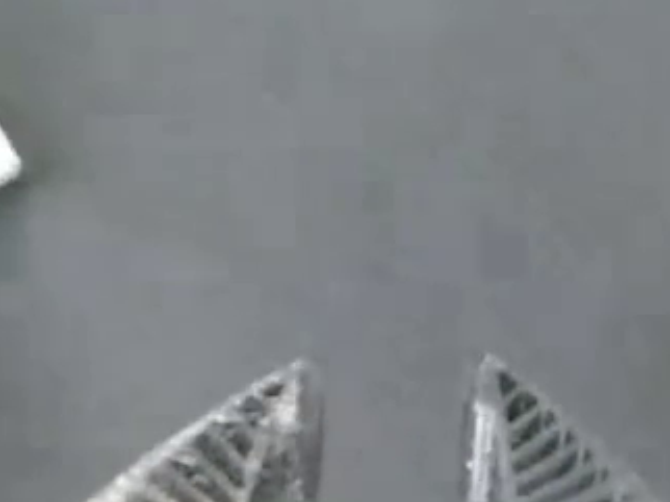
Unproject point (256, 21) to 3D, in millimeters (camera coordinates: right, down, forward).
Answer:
(-19, -56, 232)

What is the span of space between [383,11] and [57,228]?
97 mm

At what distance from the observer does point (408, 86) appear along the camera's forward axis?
0.231 m

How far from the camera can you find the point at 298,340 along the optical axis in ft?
0.772

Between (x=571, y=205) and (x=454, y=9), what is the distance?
56mm

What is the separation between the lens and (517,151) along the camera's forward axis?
0.231 meters

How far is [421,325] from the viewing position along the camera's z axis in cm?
23.4

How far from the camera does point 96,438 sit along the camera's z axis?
0.239 m

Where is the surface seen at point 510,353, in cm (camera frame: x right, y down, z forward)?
(4.4, 2.5, 23.3)

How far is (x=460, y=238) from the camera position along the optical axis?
9.14 inches

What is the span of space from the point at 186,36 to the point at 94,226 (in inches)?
2.04

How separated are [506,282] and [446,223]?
0.021m

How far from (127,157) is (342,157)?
0.052 m

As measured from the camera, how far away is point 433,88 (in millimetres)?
231

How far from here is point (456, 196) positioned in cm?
23.2

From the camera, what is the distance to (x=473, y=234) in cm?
23.2

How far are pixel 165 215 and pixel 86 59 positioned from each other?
0.137 ft

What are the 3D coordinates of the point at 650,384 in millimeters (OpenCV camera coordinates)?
(78, 33, 231)
